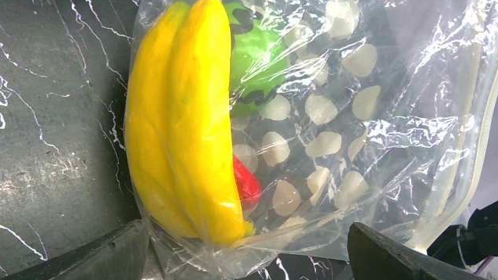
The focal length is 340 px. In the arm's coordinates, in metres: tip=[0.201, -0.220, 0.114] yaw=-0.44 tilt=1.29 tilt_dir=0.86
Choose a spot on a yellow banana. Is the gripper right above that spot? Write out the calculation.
Yellow banana: pixel (185, 123)
Spot straight below the gripper: (142, 250)
Error right in the picture ≈ -0.017 m, after correcting for the viewing angle (in raw pixels, the point is right of the landing spot)
Error up in the picture ≈ 0.057 m
Picture right, in the arm's axes = (cos(yaw), sin(yaw)) = (cos(-0.44), sin(-0.44)) = (0.905, -0.426)
Picture up, in the arm's axes = (-sin(yaw), cos(yaw)) = (0.426, 0.905)
Move = error right · picture right + error up · picture up = -0.017 · (0.905, -0.426) + 0.057 · (0.426, 0.905) = (0.009, 0.059) m
Target = tip + move = (0.201, -0.220) + (0.009, 0.059) = (0.210, -0.161) m
Distance to move = √(0.009² + 0.059²) = 0.060 m
Lined up (within 0.02 m)? 0.060 ≥ 0.02, so no
